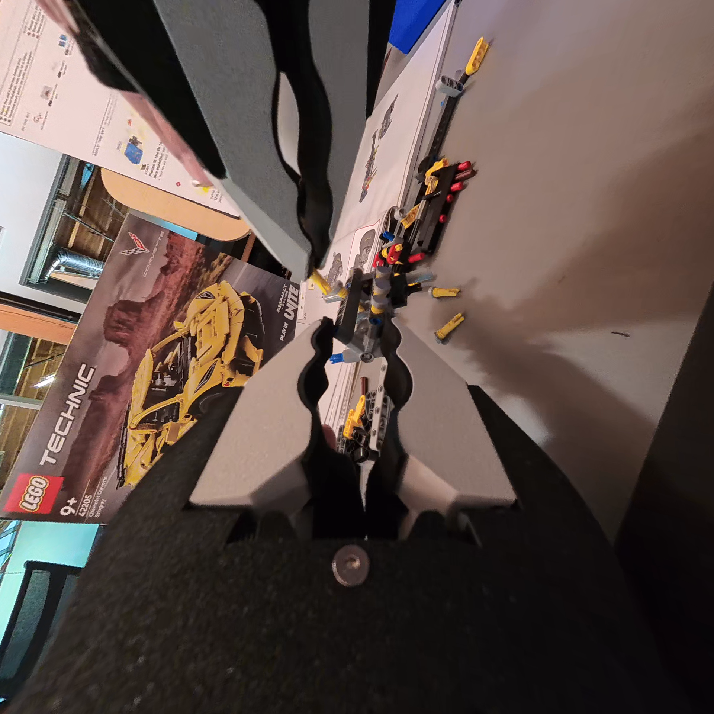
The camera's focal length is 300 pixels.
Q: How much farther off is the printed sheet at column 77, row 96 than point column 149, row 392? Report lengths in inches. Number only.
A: 2.3
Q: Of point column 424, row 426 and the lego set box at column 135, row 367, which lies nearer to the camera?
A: point column 424, row 426
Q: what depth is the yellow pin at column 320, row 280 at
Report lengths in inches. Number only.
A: 6.0
